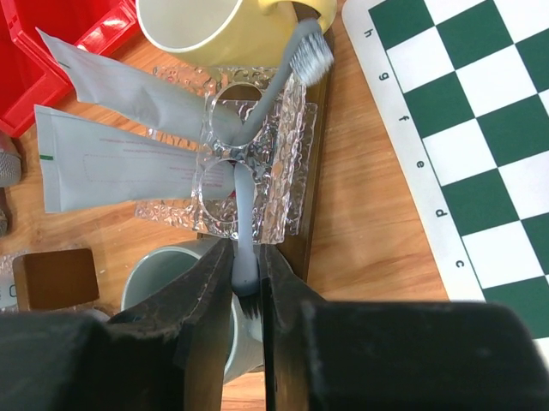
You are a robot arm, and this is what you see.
Q: Looking at this photo, what's the depth of the grey mug at x=158, y=273?
A: Approximately 25.0 cm
Q: How far back from the lens is the red bins at x=3, y=51?
A: Approximately 46.0 cm
Q: Of the point at x=64, y=114 and the green-and-white checkered mat at x=519, y=128, is the latter farther from the camera? True or false?
A: True
Q: What is the depth value of the point at x=544, y=181?
A: Approximately 24.0 cm
Q: Which is at a greater distance from the camera, the point at x=419, y=193 or the point at x=330, y=366?
A: The point at x=419, y=193
Q: How far is it from the point at x=419, y=193 over to the red bins at x=3, y=51?
A: Approximately 53.1 cm
